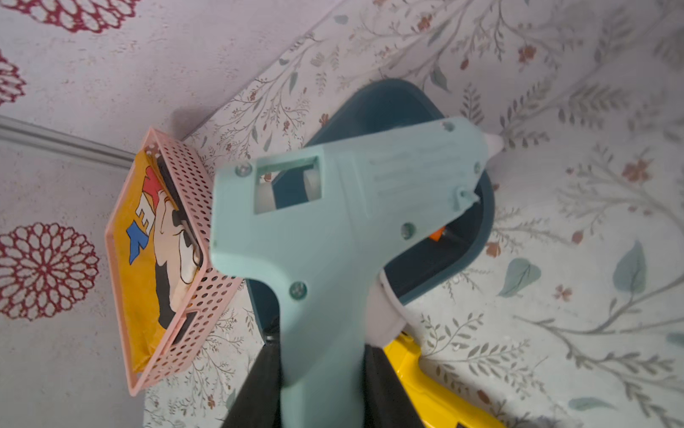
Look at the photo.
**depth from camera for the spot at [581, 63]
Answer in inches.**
8.8 inches

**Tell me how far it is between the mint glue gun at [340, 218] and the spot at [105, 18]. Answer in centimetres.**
49.7 centimetres

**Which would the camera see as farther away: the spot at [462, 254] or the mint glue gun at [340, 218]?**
the spot at [462, 254]

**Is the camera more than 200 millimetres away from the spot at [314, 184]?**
no

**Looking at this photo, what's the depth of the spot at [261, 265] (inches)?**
3.7 inches

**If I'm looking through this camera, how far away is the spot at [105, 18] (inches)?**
14.3 inches

